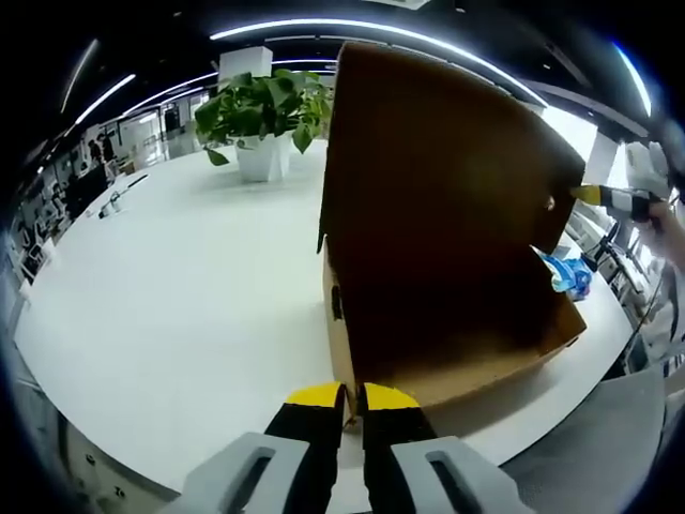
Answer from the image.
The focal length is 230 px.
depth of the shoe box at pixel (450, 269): 256 millimeters
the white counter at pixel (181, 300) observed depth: 234 millimeters
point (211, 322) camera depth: 222 millimeters
